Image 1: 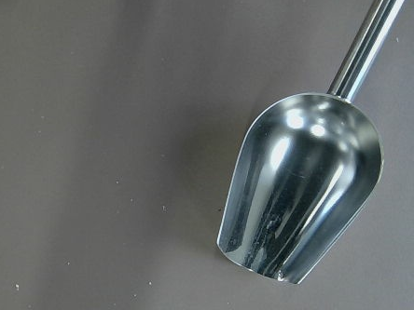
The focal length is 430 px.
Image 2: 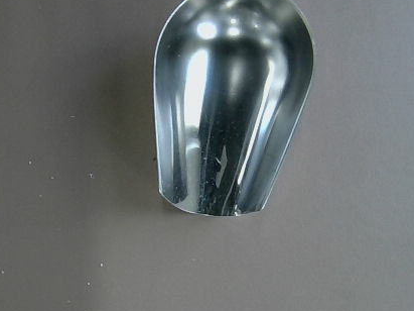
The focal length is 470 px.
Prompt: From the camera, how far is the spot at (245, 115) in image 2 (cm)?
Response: approx. 30.1 cm

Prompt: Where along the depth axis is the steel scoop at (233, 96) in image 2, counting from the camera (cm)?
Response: approx. 30.1 cm

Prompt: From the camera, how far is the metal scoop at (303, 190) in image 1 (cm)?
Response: approx. 32.0 cm

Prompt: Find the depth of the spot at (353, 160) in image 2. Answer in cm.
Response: approx. 33.1 cm

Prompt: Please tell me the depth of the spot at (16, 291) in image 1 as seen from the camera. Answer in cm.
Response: approx. 35.3 cm

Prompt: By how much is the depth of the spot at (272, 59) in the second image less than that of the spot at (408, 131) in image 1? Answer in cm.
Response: 4.6 cm

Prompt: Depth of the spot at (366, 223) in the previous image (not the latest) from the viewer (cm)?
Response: approx. 34.1 cm

